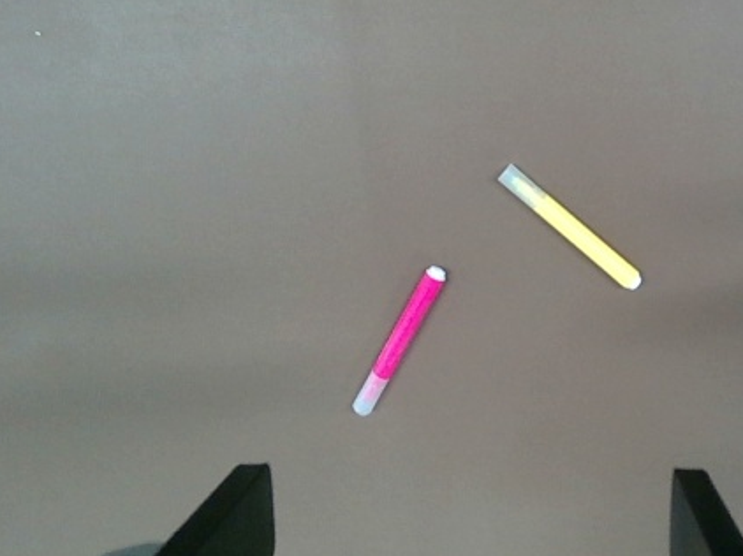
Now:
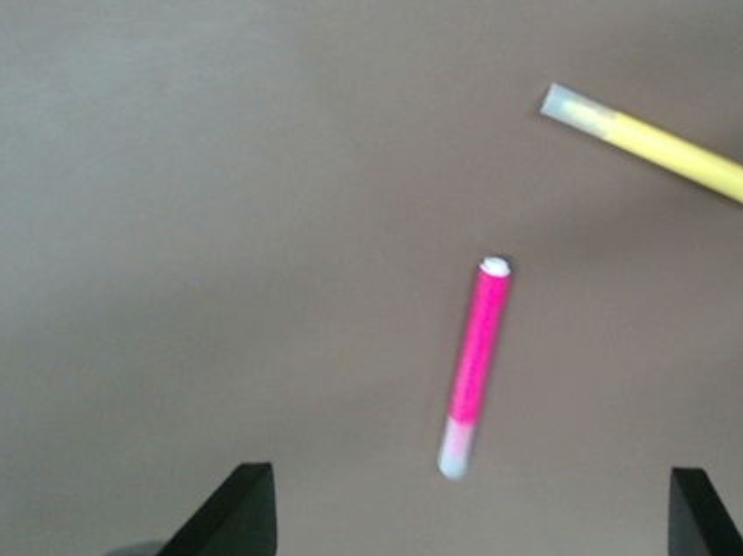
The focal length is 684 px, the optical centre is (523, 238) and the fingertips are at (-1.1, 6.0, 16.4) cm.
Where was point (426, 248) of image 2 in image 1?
[394, 247]
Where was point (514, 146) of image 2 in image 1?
[474, 197]
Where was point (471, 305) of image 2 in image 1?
[412, 295]
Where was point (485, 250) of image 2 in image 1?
[433, 261]
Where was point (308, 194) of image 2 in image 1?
[326, 187]
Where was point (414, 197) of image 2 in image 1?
[396, 210]
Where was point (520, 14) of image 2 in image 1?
[502, 114]
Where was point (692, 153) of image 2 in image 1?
[590, 238]
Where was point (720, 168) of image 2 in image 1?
[607, 253]
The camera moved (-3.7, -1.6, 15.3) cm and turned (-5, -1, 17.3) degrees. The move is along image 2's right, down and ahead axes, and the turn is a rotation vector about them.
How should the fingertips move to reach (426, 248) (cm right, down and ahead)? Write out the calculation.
In image 1: (394, 247)
Lens distortion: small
With the camera's turn undone = (394, 247) rotated by (5, 1, -17.3) degrees = (406, 224)
Shift in y = 224 - 248 = -24 px
Pixels from centre = 224 - 238 = -14 px
Depth = (focal length * move down - pixels from centre * move ahead) / shift = (684 * (-1.6) - (-14) * 15.3) / (-24) = (-1094.4 - (-214.2)) / (-24) = -880.2 / (-24) = 36.7 cm
Right of the camera = (x - centre x) * depth / focal length = (426 - 523) * 36.7 / 684 = -5.2 cm
Down from the camera = (y - centre y) * depth / focal length = (248 - 238) * 36.7 / 684 = 0.5 cm
From the fingertips = (right, down, depth) - fingertips = (-5.2, 0.5, 36.7) - (-1.1, 6.0, 16.4) = (-4.1, -5.5, 20.3) cm
Between the fingers? no
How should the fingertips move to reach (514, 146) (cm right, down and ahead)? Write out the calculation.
In image 1: (474, 197)
Lens distortion: small
With the camera's turn undone = (474, 197) rotated by (5, 1, -17.3) degrees = (466, 152)
Shift in x = 466 - 514 = -48 px
Pixels from centre = 466 - 523 = -57 px
Depth = (focal length * move right - pixels from centre * move ahead) / shift = (684 * (-3.7) - (-57) * 15.3) / (-48) = (-2530.8 - (-872.1)) / (-48) = -1658.7 / (-48) = 34.6 cm
Right of the camera = (x - centre x) * depth / focal length = (514 - 523) * 34.6 / 684 = -0.5 cm
Down from the camera = (y - centre y) * depth / focal length = (146 - 238) * 34.6 / 684 = -4.7 cm
From the fingertips = (right, down, depth) - fingertips = (-0.5, -4.7, 34.6) - (-1.1, 6.0, 16.4) = (0.6, -10.7, 18.2) cm
Between the fingers? no
